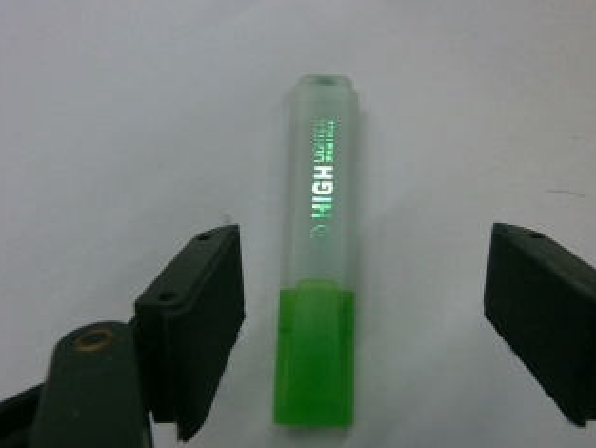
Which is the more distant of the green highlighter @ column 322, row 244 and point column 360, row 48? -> Point column 360, row 48, I'd say.
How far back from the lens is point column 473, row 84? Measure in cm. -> It's about 16.5 centimetres away.
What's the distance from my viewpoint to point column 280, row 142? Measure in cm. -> 16.2 centimetres from the camera.
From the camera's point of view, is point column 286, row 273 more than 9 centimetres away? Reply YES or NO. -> YES
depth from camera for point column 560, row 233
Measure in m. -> The camera is 0.142 metres from point column 560, row 233.
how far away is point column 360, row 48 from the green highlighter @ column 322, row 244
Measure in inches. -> About 3.6 inches apart.
